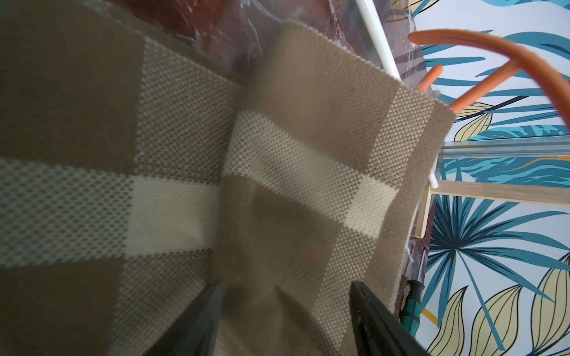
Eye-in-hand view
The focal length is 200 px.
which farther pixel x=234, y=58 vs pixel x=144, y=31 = pixel x=234, y=58
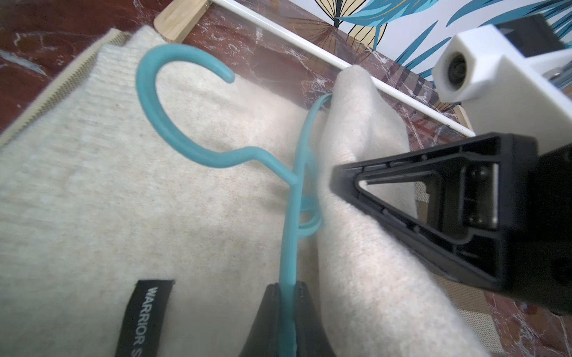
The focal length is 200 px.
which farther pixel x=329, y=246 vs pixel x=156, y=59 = pixel x=329, y=246
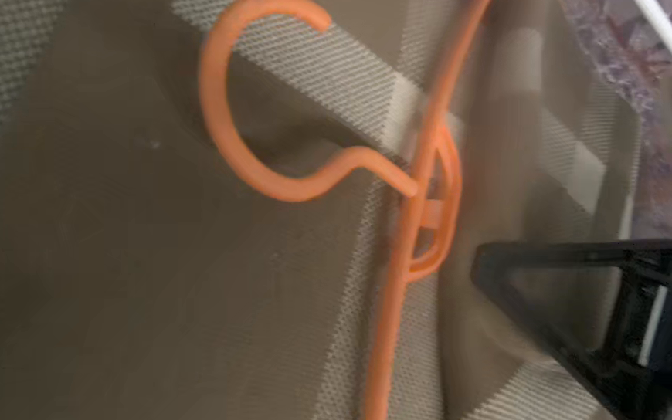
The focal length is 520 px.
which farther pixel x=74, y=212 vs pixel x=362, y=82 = pixel x=362, y=82
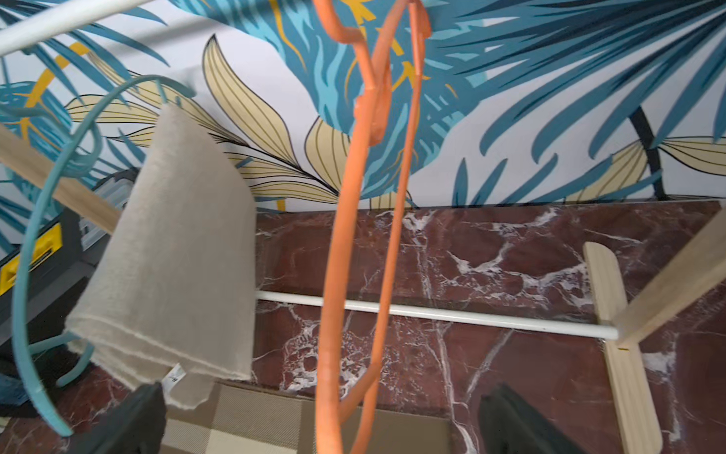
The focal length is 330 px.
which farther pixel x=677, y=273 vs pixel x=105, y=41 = pixel x=105, y=41
